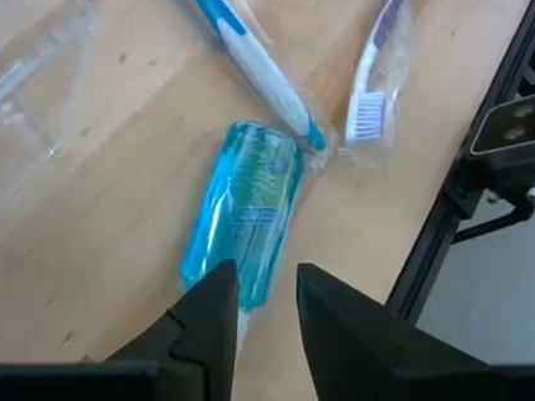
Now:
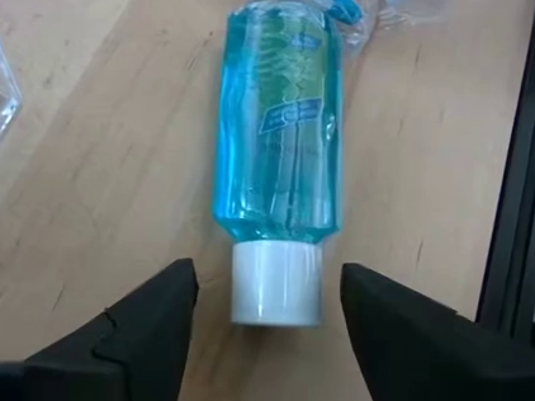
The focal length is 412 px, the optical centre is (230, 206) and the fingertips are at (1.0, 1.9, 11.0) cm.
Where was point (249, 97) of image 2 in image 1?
[229, 194]
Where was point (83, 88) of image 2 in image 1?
[108, 145]
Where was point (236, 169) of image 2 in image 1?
[206, 242]
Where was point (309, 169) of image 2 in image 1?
[256, 258]
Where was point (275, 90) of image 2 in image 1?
[248, 195]
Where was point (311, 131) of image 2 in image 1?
[264, 231]
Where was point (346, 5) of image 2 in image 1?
[315, 138]
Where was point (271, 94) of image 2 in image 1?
[245, 197]
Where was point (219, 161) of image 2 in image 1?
[195, 233]
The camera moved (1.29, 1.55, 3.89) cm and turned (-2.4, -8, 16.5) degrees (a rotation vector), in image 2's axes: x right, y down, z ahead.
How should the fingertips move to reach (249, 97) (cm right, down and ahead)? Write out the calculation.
Same point in image 1: (229, 194)
Lens distortion: small
With the camera's turn undone = (229, 194) rotated by (2.4, 8, -16.5) degrees = (280, 169)
Parallax in y = 169 − 97 = 72 px
Pixels from centre = 169 − 206 = -37 px
Depth = (focal length × move down − pixels from centre × move ahead) / parallax = (412 × 1.55 − (-37) × 3.89) / 72 = (638.6 − (-143.93)) / 72 = 782.53 / 72 = 10.9 cm
Right of the camera = (x − centre x) × depth / focal length = (249 − 230) × 10.9 / 412 = 0.5 cm
Down from the camera = (y − centre y) × depth / focal length = (97 − 206) × 10.9 / 412 = -2.9 cm
Offset = (right, down, depth) − fingertips = (0.5, -2.9, 10.9) − (1.0, 1.9, 11.0) = (-0.5, -4.8, -0.1) cm
Between the fingers? no
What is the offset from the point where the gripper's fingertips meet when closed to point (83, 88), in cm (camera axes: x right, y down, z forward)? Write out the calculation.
Same point in image 1: (108, 145)
Lens distortion: small
With the camera's turn undone = (108, 145) rotated by (2.4, 8, -16.5) degrees = (153, 158)
Parallax in x = 153 − 83 = 70 px
Pixels from centre = 153 − 230 = -77 px
Depth = (focal length × move right − pixels from centre × move ahead) / parallax = (412 × 1.29 − (-77) × 3.89) / 70 = (531.48 − (-299.53)) / 70 = 831.01 / 70 = 11.9 cm
Right of the camera = (x − centre x) × depth / focal length = (83 − 230) × 11.9 / 412 = -4.2 cm
Down from the camera = (y − centre y) × depth / focal length = (88 − 206) × 11.9 / 412 = -3.4 cm
Offset = (right, down, depth) − fingertips = (-4.2, -3.4, 11.9) − (1.0, 1.9, 11.0) = (-5.2, -5.3, 0.9) cm
Between the fingers? no
